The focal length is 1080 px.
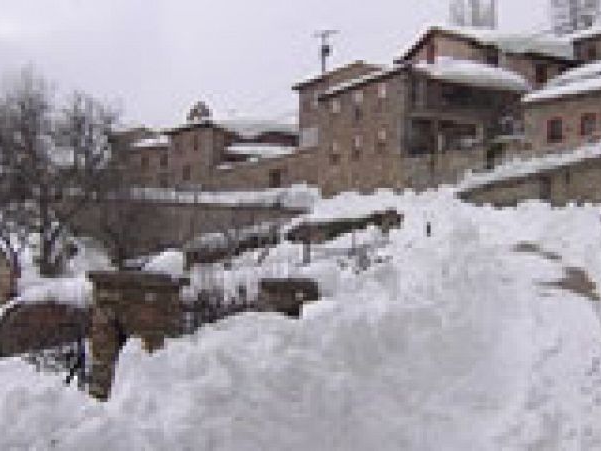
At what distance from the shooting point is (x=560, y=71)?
57369 mm

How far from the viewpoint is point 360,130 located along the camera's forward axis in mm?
55280

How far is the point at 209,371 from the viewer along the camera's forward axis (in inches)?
341

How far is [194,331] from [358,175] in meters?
43.3

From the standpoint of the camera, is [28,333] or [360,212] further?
[360,212]

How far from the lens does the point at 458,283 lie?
17.5m

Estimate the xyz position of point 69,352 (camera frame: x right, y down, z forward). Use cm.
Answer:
(-277, 152, 1292)

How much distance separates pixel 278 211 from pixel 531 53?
16.3 metres

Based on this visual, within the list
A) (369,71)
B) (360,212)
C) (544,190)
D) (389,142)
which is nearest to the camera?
(544,190)

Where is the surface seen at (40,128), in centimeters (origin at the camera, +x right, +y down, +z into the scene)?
(-1178, -439, 4876)

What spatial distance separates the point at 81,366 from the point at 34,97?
41.0 metres

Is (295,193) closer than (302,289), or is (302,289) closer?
(302,289)

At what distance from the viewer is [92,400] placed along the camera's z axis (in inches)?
297

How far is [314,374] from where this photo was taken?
9695 mm

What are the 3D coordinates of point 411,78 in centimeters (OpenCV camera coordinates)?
(544, -721, 5275)

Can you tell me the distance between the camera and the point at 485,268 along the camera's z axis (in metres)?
20.4

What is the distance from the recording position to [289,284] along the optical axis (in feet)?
42.0

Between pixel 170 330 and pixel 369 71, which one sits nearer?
pixel 170 330

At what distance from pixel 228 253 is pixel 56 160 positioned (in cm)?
1326

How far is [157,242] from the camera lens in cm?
5197

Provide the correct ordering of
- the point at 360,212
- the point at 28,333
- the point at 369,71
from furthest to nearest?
the point at 369,71 > the point at 360,212 > the point at 28,333

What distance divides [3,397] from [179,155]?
204ft

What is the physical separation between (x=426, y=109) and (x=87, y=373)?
4354 centimetres
